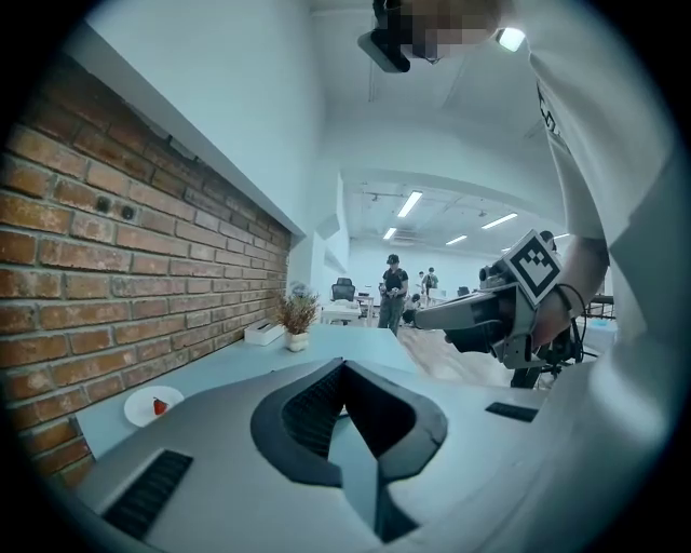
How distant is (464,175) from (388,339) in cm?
178.8

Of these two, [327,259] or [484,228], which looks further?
[484,228]

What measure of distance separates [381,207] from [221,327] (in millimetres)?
4023

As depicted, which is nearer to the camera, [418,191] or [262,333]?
[262,333]

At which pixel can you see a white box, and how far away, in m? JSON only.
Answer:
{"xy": [263, 333], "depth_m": 0.680}

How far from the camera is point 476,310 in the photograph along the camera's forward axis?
0.504 ft

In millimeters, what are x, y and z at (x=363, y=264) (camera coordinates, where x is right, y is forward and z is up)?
(498, 4702, 395)

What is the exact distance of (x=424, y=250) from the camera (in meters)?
4.65

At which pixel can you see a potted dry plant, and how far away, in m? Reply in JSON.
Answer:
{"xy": [296, 323], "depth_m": 0.653}

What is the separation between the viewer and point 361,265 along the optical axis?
15.428 feet

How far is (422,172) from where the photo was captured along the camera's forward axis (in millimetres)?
1320

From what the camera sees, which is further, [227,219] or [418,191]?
[418,191]

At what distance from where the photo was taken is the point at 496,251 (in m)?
4.41

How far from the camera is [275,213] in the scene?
0.81m

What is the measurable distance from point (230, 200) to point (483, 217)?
5254mm

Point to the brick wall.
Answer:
[130, 282]

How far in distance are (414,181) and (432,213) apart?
112.58 inches

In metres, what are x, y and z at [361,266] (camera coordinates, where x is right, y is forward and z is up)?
(0.435, 4.701, 0.332)

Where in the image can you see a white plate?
(150, 406)

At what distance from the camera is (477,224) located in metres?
3.87

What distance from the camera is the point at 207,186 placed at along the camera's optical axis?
0.43 m
